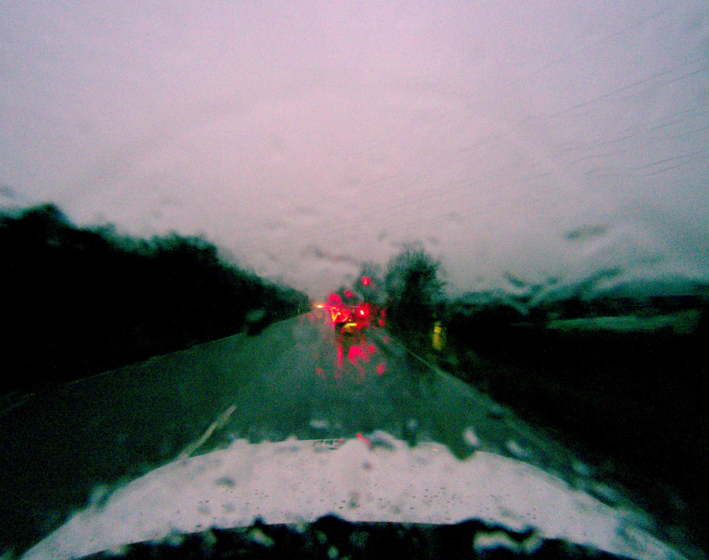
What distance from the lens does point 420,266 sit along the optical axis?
34.3 m

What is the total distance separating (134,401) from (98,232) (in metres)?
12.5

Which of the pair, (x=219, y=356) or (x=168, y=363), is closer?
(x=168, y=363)

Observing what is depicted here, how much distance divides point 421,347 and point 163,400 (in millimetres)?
8134

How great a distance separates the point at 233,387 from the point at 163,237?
2371cm

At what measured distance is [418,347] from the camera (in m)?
12.0

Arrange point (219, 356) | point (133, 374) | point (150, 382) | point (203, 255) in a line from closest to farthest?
point (150, 382), point (133, 374), point (219, 356), point (203, 255)

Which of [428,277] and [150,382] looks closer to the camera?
[150,382]

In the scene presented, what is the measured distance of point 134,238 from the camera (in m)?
19.6

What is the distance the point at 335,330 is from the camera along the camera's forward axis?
17601 mm

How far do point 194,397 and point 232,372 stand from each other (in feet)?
7.45

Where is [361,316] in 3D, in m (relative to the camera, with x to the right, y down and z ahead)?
(0.44, 1.79, 17.82)

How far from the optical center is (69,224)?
14.4 metres

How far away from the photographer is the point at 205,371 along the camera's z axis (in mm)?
8260

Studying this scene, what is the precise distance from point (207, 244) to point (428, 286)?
1955 cm

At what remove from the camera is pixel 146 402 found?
5610 mm

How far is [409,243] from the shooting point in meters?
38.5

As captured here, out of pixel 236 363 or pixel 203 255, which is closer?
pixel 236 363

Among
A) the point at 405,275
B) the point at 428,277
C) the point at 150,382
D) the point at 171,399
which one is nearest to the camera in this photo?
the point at 171,399

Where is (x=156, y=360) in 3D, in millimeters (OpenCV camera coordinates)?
(-5634, 2293, 9974)

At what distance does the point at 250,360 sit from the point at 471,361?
588 centimetres

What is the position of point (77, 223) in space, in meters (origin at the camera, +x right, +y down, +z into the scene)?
(-11.56, -2.30, 14.80)

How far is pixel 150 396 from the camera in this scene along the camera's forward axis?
600 centimetres
